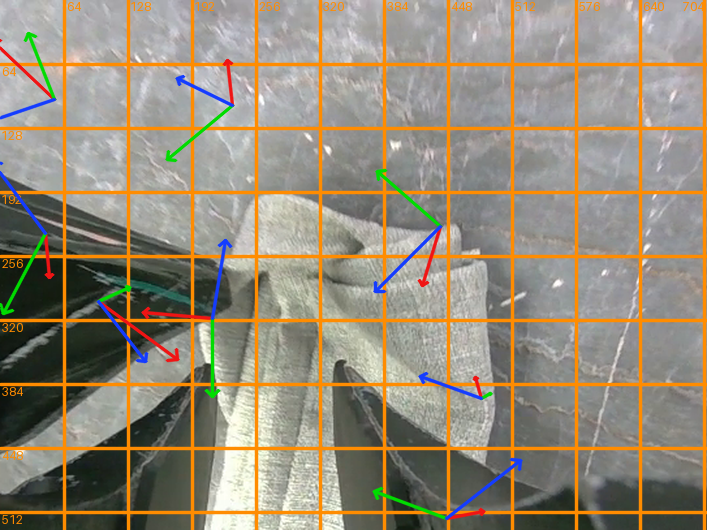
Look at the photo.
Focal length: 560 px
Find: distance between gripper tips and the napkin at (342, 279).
Around 4.4 centimetres.

